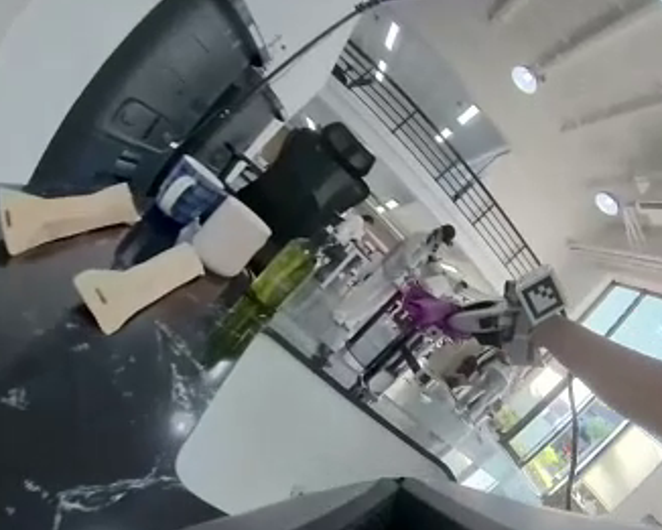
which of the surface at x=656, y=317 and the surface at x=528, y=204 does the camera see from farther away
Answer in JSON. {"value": "surface at x=528, y=204"}
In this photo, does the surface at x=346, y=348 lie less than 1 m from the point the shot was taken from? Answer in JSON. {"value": false}
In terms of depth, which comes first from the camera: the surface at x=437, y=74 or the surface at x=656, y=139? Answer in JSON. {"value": "surface at x=656, y=139"}
